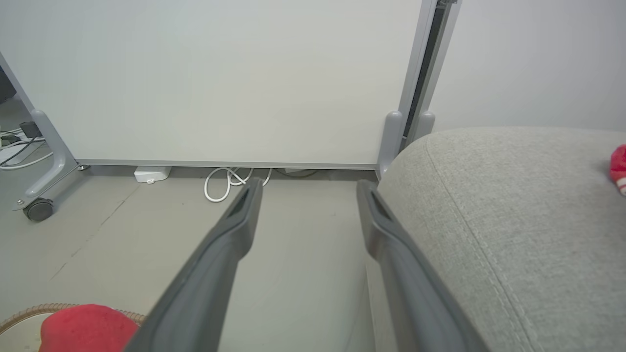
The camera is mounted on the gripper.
(1) Give the depth of the spot at pixel (137, 95) relative to the camera.
1. 107.3 centimetres
2. 58.5 centimetres
Solution: 2
(2) Please tell me the depth of the spot at pixel (299, 132) as seen from the camera.
1. 282.6 centimetres
2. 133.9 centimetres
3. 63.4 centimetres
4. 596.7 centimetres
Solution: 3
(3) How far does the camera sit from the spot at pixel (389, 15)?
1. 28.9 centimetres
2. 74.9 centimetres
3. 120.7 centimetres
4. 46.5 centimetres
Solution: 4
(4) Compute the depth of the spot at pixel (122, 53) in camera coordinates.
1. 32.4 centimetres
2. 52.4 centimetres
Solution: 2
(5) What is the distance between the camera and the spot at pixel (303, 27)?
1. 48.4 centimetres
2. 22.8 centimetres
Solution: 1
